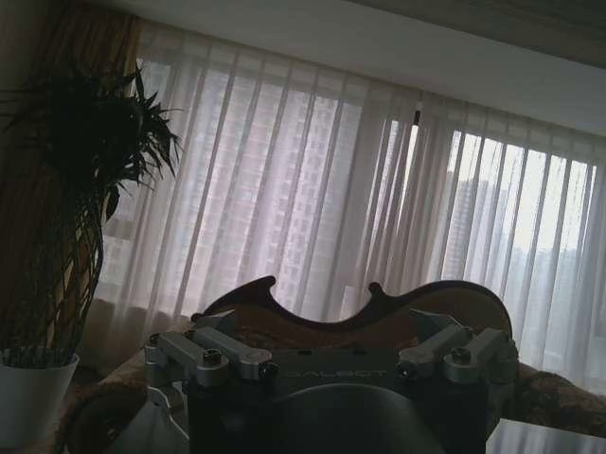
**is the spot at pixel (x=195, y=211) closer than 20 feet to the camera
Return JSON.**
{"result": true}

**What's the depth to the spot at pixel (x=482, y=82) (feet)? Return JSON.**
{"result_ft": 7.2}

**Let me know the depth of the spot at pixel (x=323, y=76). In feet, please. Return JSON.**
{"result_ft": 8.5}

**Which is the closer of the two, the spot at pixel (x=542, y=357) or the spot at pixel (x=112, y=417)? Return JSON.**
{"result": "spot at pixel (x=112, y=417)"}

**Please report the distance between the lens and the spot at pixel (x=206, y=151). In feet, please. Return JSON.**
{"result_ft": 8.2}

